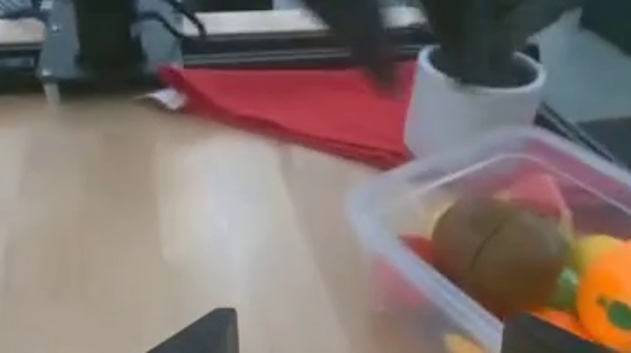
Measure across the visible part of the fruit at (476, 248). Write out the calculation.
Physical span ≈ 6.5 cm
Endpoints: (434, 229), (556, 283)
Span in the image = √((556 - 434)² + (283 - 229)²) = 133 px
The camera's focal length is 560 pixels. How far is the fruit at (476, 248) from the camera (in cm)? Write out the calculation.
Depth = focal length × physical span / span in the image = 560 × 6.5 / 133 = 27.4 cm
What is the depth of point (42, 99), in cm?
49.9
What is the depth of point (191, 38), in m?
0.560
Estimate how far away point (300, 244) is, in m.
0.376
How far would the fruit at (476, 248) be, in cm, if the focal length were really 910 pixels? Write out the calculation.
Depth = focal length × physical span / span in the image = 910 × 6.5 / 133 = 44.5 cm
